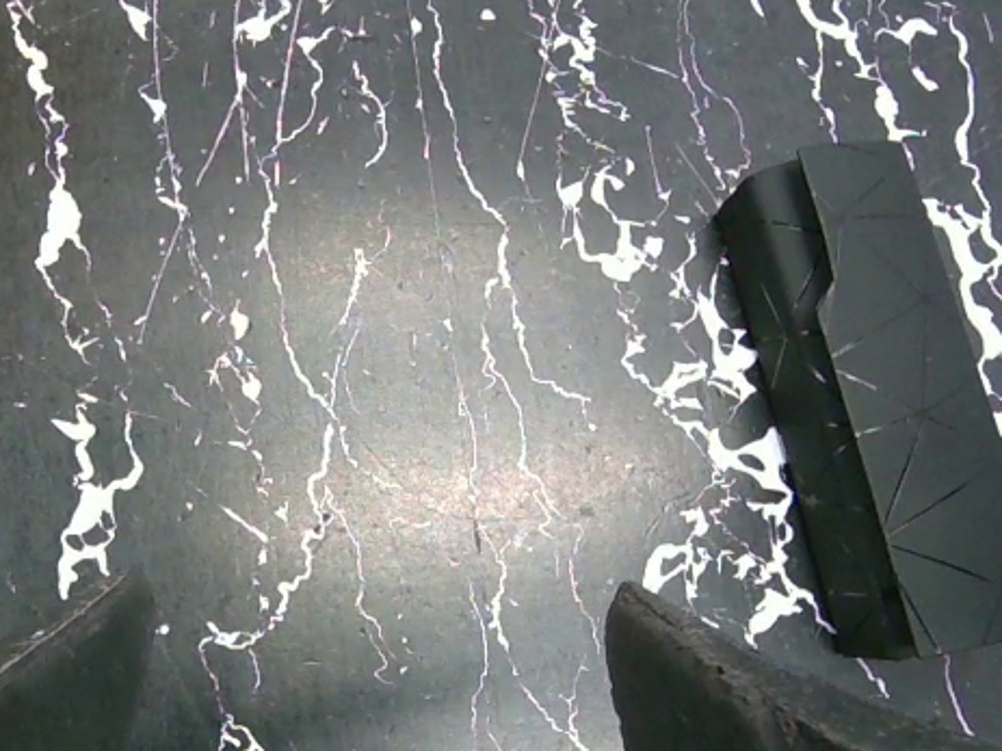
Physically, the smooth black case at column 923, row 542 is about 16 cm in length.
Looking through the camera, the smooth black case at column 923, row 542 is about 25 cm away.
